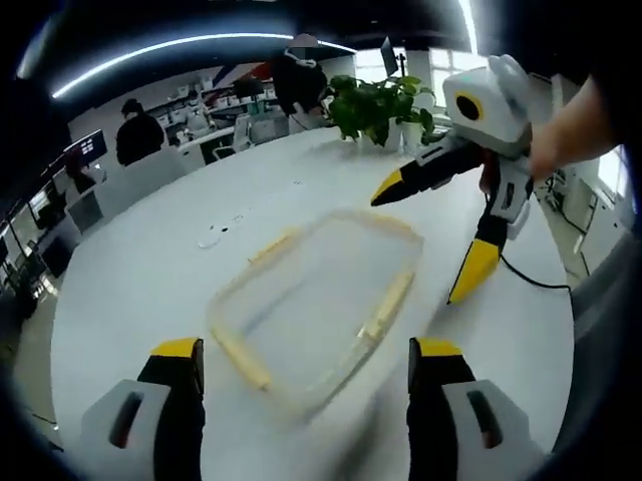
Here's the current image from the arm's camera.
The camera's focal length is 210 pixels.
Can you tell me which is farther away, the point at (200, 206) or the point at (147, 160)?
the point at (147, 160)
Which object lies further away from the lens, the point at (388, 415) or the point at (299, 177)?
the point at (299, 177)
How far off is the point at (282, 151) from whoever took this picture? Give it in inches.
roughly 30.3 inches
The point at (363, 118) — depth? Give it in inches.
roughly 22.1 inches
